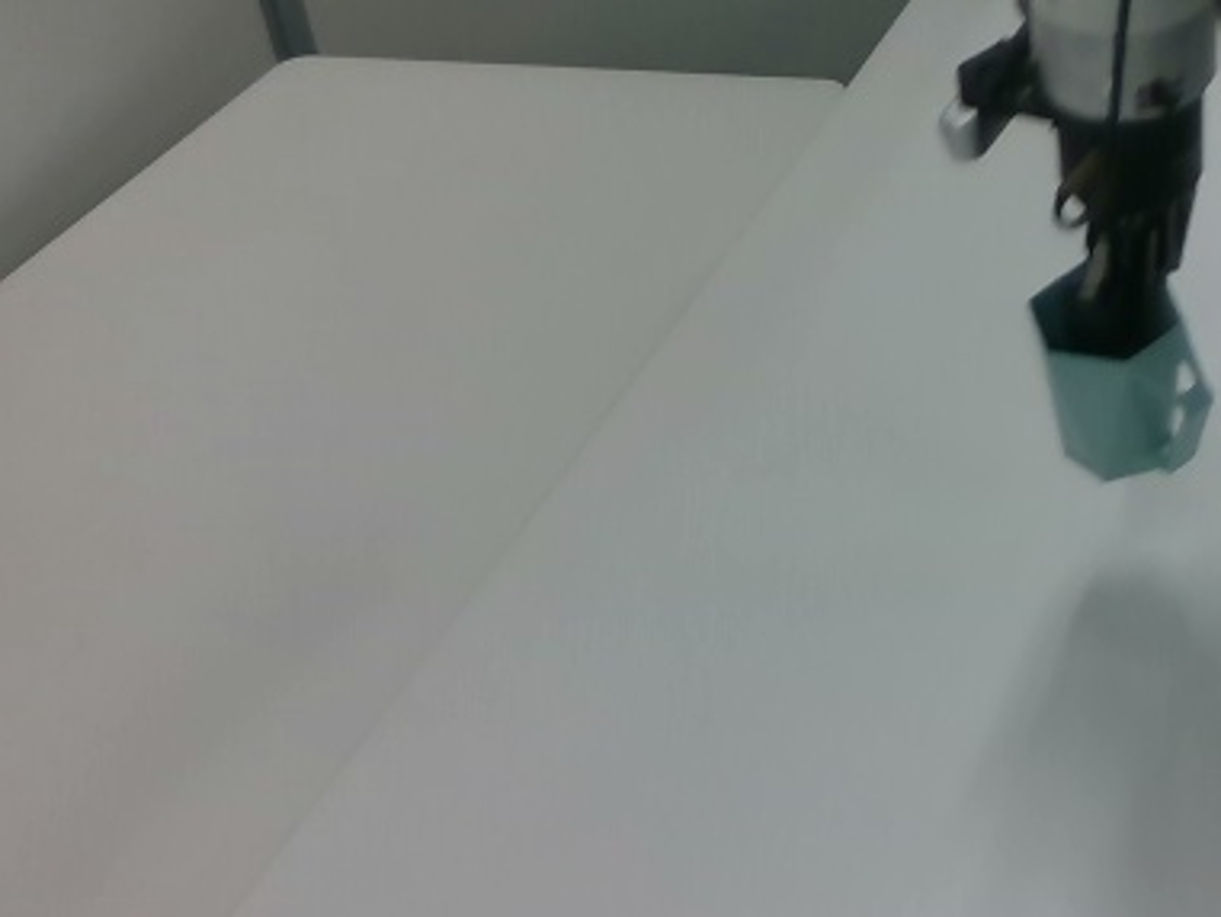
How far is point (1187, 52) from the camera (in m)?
0.93
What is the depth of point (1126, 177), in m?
0.98
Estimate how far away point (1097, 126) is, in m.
0.98
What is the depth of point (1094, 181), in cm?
98.6
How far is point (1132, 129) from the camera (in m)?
0.96
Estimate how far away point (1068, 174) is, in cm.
100.0
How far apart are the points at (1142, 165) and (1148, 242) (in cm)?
5.9
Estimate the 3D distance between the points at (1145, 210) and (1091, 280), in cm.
5.3
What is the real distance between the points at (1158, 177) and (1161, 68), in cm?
6.8
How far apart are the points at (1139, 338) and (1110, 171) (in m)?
0.13
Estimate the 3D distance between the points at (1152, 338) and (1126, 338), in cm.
3.2
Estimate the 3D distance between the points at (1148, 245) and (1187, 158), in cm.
5.7
